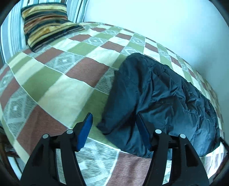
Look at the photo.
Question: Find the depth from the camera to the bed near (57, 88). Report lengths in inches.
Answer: 6.8in

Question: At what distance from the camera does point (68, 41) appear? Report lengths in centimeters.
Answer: 32.3cm

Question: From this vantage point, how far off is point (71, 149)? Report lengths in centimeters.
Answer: 5.1cm

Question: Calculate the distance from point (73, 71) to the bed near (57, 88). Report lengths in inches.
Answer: 2.8in

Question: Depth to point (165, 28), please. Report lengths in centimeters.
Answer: 52.2cm

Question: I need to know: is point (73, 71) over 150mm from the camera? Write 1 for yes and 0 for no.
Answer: 1

